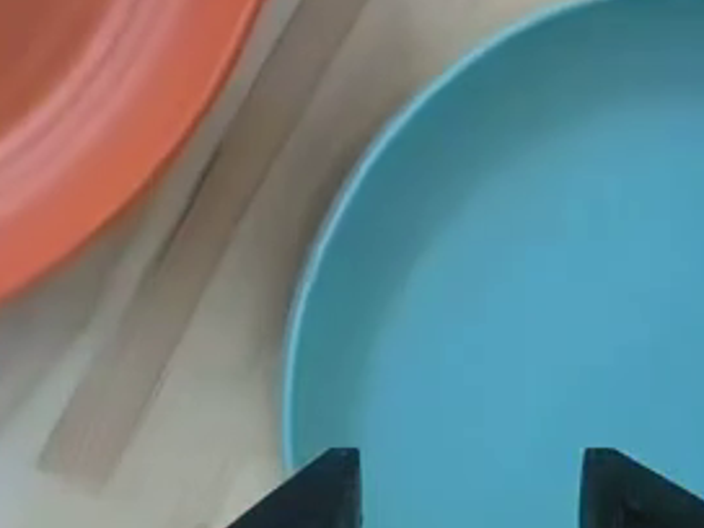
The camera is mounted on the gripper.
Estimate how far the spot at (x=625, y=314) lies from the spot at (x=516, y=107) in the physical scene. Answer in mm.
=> 68
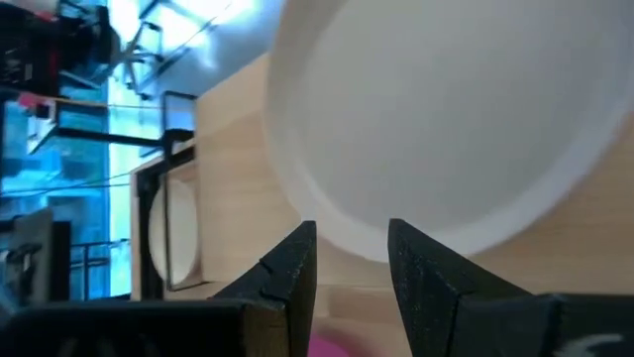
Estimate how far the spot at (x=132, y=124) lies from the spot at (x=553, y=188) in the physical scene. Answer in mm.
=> 3742
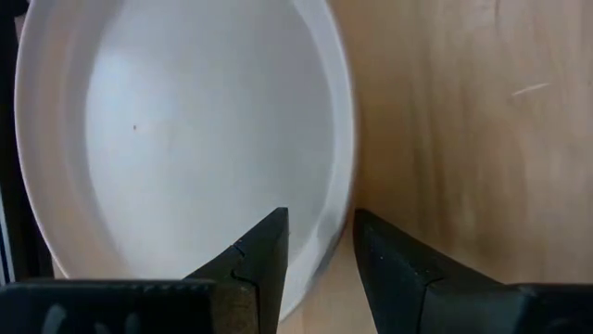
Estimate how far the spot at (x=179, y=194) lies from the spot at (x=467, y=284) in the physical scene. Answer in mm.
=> 126
